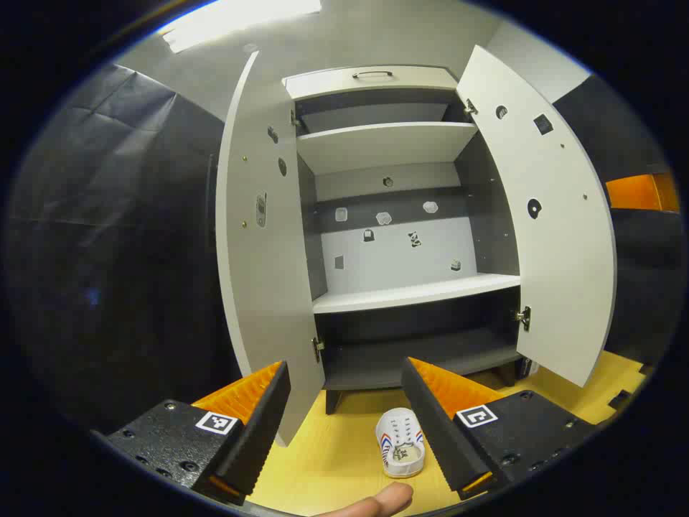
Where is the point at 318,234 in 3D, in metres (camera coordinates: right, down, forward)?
(-0.079, -0.083, 0.686)

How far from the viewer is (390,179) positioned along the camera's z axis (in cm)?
70.4

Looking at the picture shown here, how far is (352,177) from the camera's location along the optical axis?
0.714 meters

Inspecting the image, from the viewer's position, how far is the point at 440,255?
0.688 meters

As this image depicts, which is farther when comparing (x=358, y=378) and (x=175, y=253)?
(x=175, y=253)

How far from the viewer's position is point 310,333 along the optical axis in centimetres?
40.7

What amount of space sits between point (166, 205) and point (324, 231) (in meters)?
0.547

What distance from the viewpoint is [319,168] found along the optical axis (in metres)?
0.683

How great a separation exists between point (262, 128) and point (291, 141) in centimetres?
16.1

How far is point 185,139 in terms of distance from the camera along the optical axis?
620mm

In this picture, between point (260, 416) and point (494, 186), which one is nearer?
point (260, 416)

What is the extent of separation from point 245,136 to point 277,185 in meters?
0.119

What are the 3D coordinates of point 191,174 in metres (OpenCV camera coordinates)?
(-0.584, -0.368, 0.684)

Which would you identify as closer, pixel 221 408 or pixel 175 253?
pixel 221 408

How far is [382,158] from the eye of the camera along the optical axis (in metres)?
0.646

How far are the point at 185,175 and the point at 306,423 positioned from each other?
96.1cm

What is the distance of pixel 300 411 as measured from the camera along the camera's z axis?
0.900 ft

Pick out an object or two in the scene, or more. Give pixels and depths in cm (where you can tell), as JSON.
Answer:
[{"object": "floor", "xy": [342, 445]}, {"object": "open shoe cabinet", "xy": [385, 143], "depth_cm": 55.7}]
